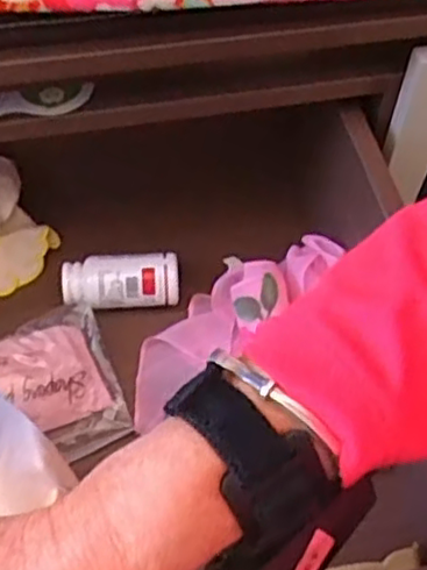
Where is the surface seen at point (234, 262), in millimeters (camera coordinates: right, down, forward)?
(20, -21, 708)

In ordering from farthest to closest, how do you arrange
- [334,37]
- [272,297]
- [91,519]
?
[272,297] → [334,37] → [91,519]

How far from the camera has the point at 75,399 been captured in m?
0.657

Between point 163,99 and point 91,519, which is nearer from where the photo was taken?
point 91,519

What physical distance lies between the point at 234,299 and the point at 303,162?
0.463 feet

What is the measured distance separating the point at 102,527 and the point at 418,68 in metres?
0.449

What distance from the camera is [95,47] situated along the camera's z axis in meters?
0.498

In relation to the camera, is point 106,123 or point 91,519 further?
point 106,123

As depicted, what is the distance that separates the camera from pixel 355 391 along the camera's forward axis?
0.257 m

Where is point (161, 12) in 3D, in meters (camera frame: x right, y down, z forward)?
(-0.032, -0.170, 0.475)

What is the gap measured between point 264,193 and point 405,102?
18.5 cm

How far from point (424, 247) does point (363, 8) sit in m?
0.292

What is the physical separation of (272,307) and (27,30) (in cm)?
30.7

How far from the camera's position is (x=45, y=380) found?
65.2cm

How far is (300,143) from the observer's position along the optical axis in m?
0.672

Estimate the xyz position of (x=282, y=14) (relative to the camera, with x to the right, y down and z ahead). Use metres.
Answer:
(0.046, -0.177, 0.497)

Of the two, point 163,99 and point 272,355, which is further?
point 163,99

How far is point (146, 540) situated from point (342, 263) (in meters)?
0.120

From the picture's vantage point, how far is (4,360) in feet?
2.157

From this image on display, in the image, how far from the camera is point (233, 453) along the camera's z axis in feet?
0.826

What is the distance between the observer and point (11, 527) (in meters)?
0.253

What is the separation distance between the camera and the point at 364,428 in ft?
0.855

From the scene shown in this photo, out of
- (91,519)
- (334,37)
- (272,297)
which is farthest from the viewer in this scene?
(272,297)
